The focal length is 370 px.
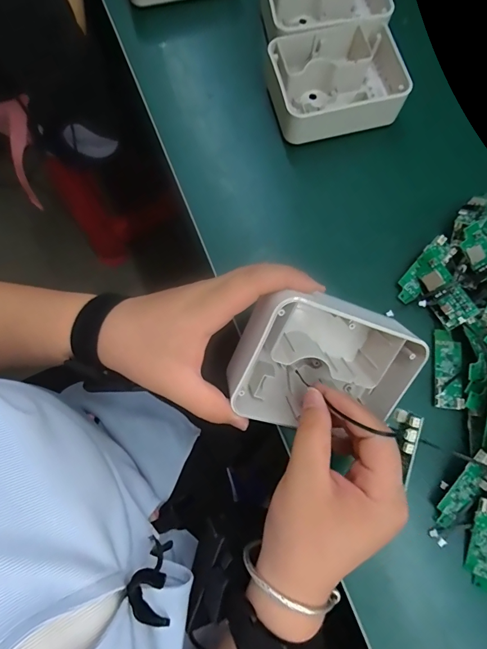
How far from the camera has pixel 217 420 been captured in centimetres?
26.4

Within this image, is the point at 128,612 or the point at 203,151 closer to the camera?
the point at 128,612

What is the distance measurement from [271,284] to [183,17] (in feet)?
1.331

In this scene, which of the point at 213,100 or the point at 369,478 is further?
the point at 213,100

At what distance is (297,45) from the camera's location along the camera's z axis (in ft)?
1.230

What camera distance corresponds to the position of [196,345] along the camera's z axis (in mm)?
249

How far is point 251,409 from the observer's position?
0.903ft

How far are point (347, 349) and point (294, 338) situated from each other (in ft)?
0.160

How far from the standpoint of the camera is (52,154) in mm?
666

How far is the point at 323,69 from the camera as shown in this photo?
37.0cm

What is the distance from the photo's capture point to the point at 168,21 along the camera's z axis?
1.439 feet

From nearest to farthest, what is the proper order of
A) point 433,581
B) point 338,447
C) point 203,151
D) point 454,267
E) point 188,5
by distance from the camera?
point 338,447, point 433,581, point 454,267, point 203,151, point 188,5

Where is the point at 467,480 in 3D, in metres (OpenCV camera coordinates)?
(0.183, 0.128, 0.301)

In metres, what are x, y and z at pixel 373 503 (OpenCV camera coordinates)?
(0.075, 0.103, 0.211)

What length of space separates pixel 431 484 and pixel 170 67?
51.2cm

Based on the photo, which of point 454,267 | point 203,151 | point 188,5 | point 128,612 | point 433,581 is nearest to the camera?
point 128,612

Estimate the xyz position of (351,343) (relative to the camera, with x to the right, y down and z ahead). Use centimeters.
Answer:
(8.8, 1.5, 29.9)

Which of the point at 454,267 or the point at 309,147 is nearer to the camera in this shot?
the point at 454,267

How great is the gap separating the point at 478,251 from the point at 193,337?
27.4 cm

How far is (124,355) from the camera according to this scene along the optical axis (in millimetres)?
255

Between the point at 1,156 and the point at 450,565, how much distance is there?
4.638 ft

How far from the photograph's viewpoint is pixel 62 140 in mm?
629

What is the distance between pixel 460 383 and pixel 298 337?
0.160 m
